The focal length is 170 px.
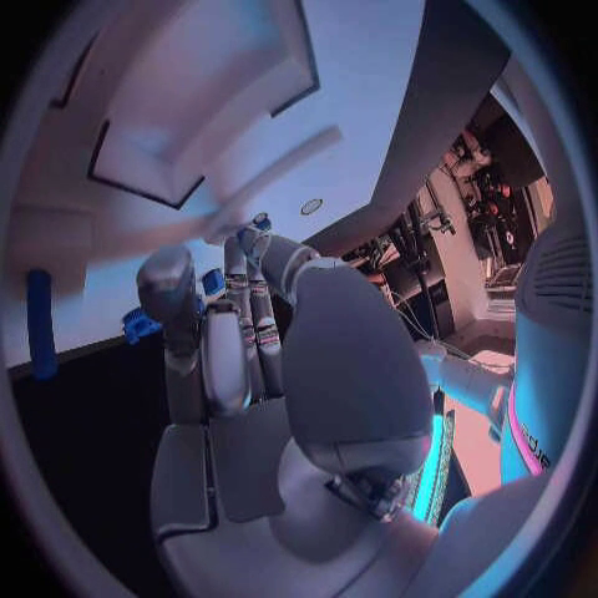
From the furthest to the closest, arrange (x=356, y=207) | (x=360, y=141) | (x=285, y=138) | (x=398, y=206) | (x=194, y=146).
(x=398, y=206), (x=356, y=207), (x=360, y=141), (x=285, y=138), (x=194, y=146)

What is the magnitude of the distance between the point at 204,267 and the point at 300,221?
0.351 feet

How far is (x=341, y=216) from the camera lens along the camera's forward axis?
8.70 inches

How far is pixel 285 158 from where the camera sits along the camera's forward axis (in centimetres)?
8.9

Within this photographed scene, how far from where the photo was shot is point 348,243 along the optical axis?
1.470ft

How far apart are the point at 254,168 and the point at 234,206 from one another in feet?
0.09

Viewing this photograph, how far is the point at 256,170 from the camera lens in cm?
8.7

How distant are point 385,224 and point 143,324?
1.893 ft

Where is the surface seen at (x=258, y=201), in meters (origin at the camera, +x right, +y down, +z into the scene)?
(-0.025, -0.055, 0.109)

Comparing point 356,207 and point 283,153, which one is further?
point 356,207

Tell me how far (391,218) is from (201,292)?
0.47 m

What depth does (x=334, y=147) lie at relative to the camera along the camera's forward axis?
0.09 meters

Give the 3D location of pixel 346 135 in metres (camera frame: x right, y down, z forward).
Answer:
(0.034, -0.086, 0.087)

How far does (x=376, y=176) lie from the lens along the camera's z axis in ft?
0.51

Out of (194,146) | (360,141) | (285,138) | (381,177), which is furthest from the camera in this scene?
(381,177)

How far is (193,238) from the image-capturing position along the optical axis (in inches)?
4.32

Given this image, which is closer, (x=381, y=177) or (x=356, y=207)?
(x=381, y=177)

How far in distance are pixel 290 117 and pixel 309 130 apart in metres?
0.02

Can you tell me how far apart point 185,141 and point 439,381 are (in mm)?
619

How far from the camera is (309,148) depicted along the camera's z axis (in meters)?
0.09

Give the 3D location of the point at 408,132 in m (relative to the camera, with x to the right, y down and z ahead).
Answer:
(0.101, -0.118, 0.100)

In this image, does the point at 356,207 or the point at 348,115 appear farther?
the point at 356,207

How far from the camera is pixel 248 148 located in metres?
0.07
